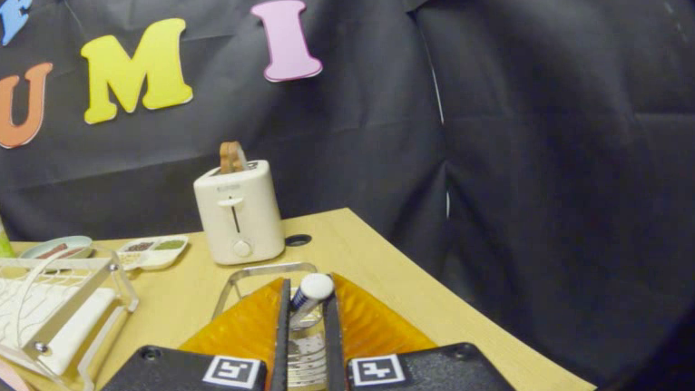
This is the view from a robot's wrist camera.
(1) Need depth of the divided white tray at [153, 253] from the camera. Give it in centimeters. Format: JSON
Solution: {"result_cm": 50}
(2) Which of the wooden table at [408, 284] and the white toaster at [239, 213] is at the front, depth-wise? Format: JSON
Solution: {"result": "wooden table"}
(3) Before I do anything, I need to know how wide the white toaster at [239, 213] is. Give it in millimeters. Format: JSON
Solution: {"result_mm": 124}
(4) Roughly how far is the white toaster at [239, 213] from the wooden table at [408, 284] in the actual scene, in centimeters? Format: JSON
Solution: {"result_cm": 27}
